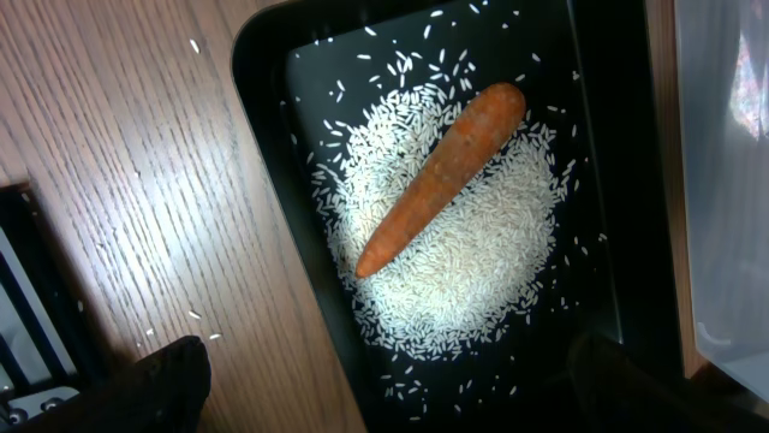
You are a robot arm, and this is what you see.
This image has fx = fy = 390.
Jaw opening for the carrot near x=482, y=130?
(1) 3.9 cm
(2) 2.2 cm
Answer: (2)
